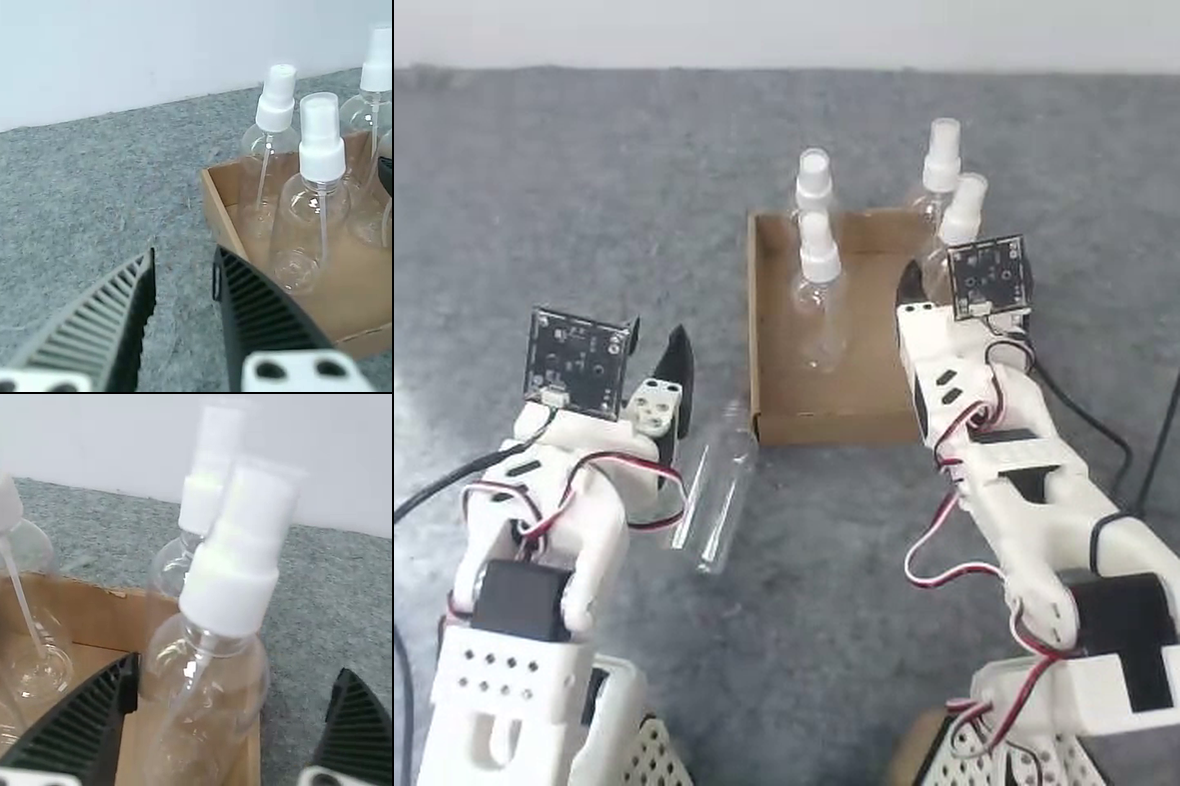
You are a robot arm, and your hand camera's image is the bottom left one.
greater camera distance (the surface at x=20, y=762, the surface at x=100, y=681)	surface at x=100, y=681
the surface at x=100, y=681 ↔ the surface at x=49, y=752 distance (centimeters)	3
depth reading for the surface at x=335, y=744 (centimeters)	8
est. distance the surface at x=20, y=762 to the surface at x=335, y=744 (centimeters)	7
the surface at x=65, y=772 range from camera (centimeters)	8
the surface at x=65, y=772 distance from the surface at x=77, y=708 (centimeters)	2
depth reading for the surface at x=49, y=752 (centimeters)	8
